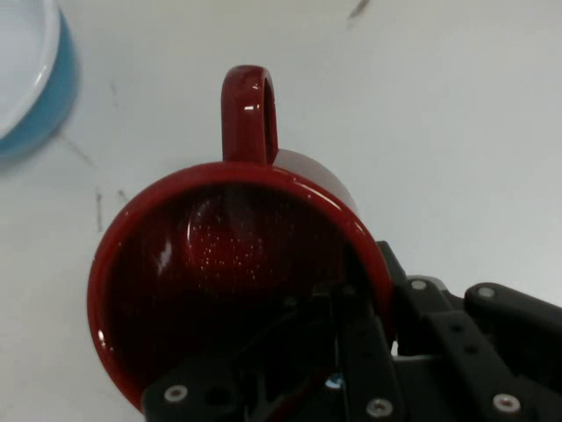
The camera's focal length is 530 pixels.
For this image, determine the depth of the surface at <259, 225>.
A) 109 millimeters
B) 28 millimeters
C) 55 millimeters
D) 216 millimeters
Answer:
D
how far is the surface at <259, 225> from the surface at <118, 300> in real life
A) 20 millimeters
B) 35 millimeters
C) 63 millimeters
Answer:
C
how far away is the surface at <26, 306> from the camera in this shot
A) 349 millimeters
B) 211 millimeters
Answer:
A
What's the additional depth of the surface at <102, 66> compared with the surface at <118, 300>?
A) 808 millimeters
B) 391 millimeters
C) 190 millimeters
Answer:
C
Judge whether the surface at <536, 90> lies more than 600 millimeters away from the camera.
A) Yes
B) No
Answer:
B
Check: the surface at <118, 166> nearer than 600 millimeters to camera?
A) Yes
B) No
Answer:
A
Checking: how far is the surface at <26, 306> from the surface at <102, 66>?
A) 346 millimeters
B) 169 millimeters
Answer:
B
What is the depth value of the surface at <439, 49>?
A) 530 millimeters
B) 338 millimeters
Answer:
B
